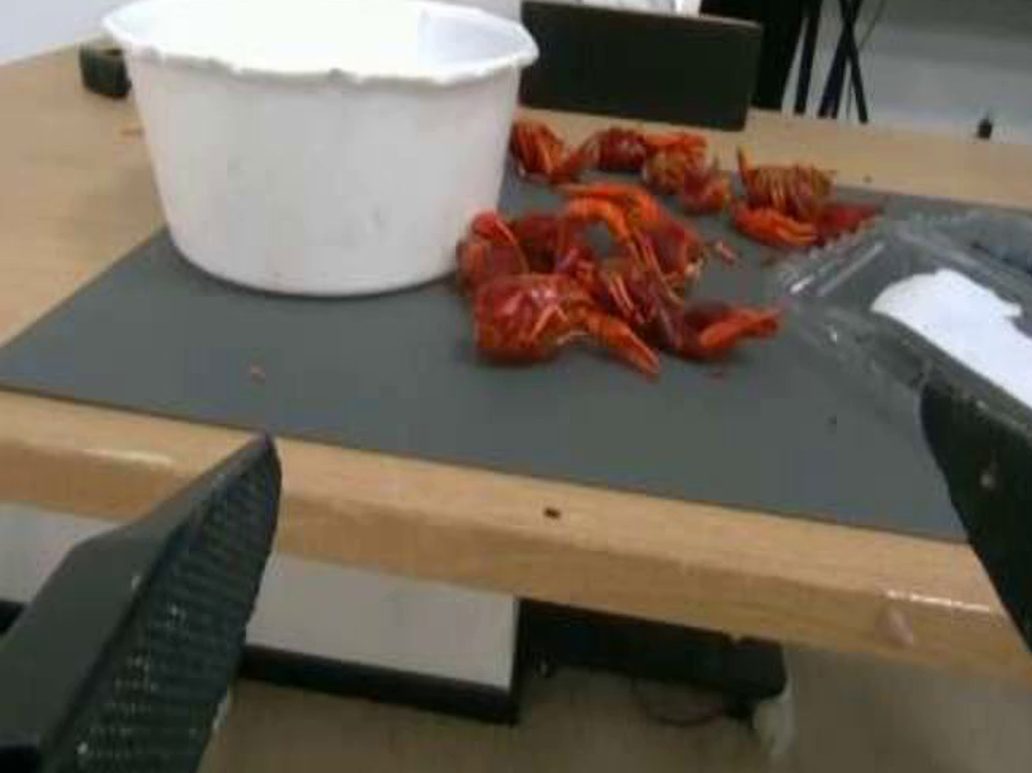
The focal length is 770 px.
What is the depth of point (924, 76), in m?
2.70
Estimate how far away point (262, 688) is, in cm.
122.7
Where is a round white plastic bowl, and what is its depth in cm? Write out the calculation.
Location: (327, 127)
Opposite edges: (145, 130), (504, 156)
Apparent span = sqrt((504 - 145)^2 + (156 - 130)^2) = 360 px
Physical span ≈ 18.7 cm
Depth = focal length * physical span / apparent span = 770 * 18.7 / 360 = 40.0 cm
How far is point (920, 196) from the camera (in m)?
0.63
